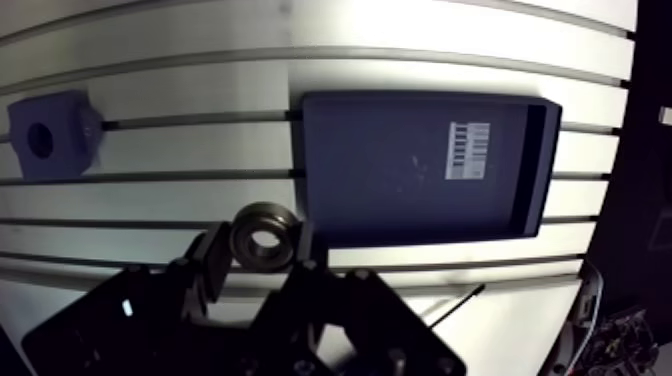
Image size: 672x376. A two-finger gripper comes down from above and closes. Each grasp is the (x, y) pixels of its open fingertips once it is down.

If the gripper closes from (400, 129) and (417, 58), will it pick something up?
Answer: No

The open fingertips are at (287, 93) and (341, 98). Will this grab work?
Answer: No

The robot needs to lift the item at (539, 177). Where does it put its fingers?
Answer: [[462, 113], [469, 76]]

